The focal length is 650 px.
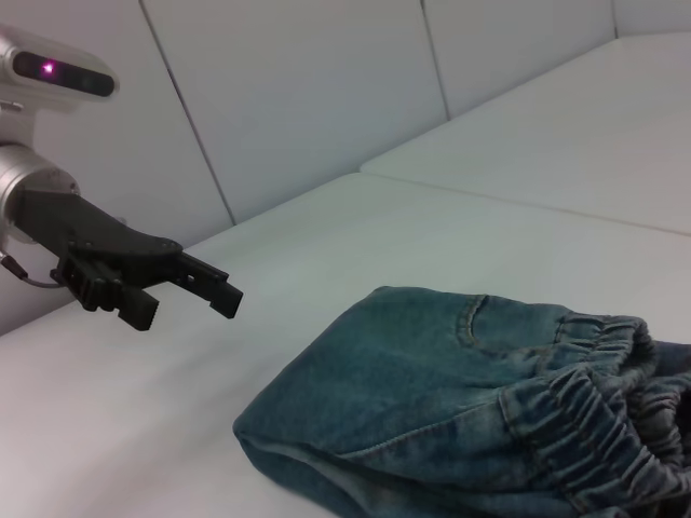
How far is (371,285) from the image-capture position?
0.65 meters

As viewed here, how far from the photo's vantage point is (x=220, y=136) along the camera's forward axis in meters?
0.92

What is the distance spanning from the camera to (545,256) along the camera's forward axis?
0.59m

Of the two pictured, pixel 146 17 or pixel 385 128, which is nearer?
pixel 146 17

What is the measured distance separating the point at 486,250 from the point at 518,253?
36 mm

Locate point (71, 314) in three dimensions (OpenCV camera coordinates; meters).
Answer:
(-0.354, 0.068, 0.831)

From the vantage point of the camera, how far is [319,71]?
0.96m

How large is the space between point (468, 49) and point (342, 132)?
0.866 feet

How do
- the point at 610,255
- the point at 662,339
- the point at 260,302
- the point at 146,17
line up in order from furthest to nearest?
1. the point at 146,17
2. the point at 260,302
3. the point at 610,255
4. the point at 662,339

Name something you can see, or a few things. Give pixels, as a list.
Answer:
- shorts (464, 410)

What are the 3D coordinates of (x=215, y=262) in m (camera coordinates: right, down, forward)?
(-0.176, 0.002, 0.842)

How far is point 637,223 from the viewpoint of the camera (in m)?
0.59

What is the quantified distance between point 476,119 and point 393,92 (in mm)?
145

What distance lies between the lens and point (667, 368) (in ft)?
1.23

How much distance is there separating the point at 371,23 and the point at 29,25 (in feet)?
1.53

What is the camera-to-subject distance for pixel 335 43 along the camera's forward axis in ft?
3.16

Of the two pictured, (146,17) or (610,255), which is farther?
(146,17)

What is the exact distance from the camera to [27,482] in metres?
0.52
